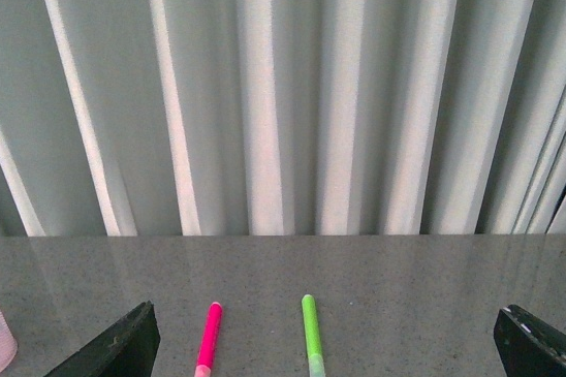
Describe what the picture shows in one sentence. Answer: A pink marker-like stick and a green one lie on a dark grey surface in front of a pale grey curtain, with black gripper fingers at the lower left and right and part of a pink object at the left edge.
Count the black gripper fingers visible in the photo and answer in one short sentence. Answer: There are two black gripper fingers visible.
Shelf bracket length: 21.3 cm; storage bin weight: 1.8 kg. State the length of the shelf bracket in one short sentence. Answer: The shelf bracket is 21.3 cm long.
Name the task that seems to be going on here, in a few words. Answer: Picking up or arranging markers
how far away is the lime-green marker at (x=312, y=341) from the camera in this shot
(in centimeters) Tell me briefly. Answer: Close to 44.8 cm.
